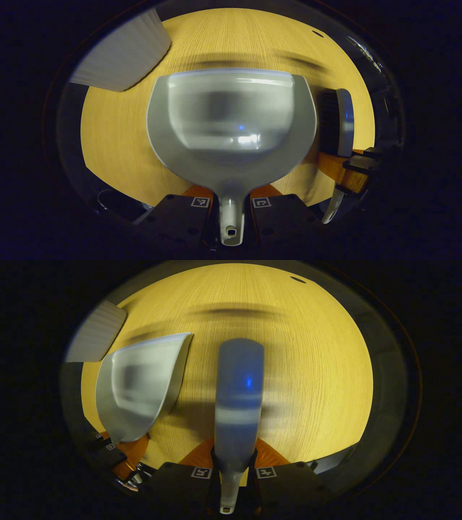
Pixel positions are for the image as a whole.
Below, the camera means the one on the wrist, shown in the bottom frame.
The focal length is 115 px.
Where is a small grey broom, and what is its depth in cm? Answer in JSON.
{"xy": [238, 400], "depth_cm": 7.9}
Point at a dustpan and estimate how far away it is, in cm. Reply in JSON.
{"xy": [138, 386], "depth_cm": 13.8}
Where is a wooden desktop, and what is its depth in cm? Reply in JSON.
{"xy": [311, 368], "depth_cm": 12.2}
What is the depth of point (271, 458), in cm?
8.3
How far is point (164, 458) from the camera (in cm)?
14.9
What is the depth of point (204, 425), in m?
0.137
